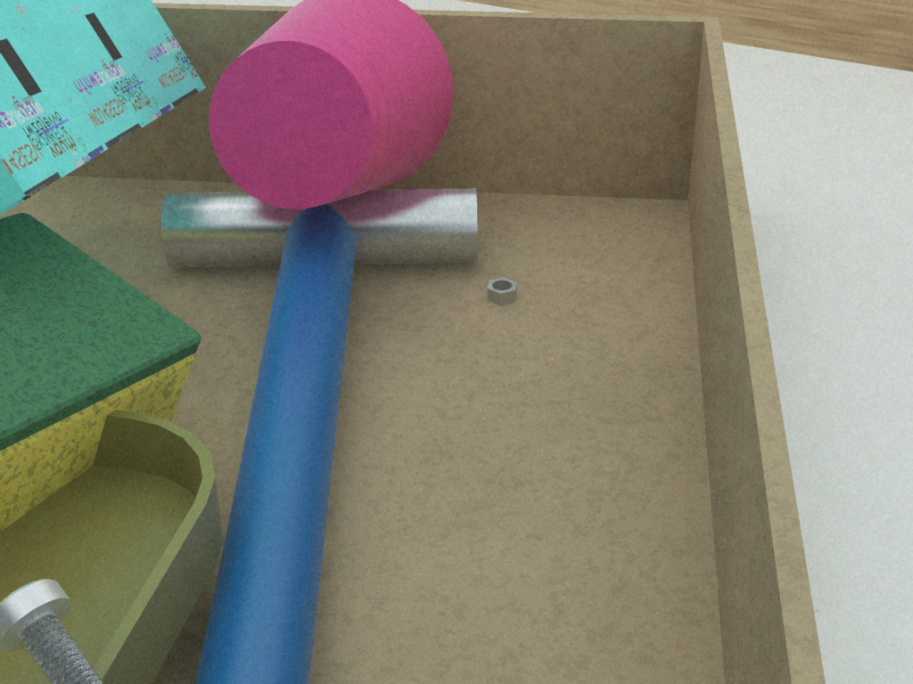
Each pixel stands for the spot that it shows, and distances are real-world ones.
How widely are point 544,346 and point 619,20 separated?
0.133m

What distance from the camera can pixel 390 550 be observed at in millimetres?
353

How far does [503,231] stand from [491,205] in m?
0.022

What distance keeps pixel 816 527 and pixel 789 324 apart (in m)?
0.105

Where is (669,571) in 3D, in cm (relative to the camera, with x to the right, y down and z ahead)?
(5.5, 5.9, 34.5)

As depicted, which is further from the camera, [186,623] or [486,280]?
[486,280]

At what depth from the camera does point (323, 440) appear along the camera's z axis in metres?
0.361

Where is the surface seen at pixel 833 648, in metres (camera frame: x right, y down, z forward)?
(0.092, 0.075, 0.326)

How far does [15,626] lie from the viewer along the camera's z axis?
24.9 centimetres

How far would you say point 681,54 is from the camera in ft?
1.617

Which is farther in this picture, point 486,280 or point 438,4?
point 438,4

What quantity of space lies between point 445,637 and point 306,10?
23.0 cm

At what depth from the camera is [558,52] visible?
0.498 meters

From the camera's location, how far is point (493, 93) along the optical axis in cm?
50.9

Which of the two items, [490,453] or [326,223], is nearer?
[490,453]

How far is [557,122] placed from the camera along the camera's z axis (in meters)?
0.513

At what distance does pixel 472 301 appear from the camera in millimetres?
461
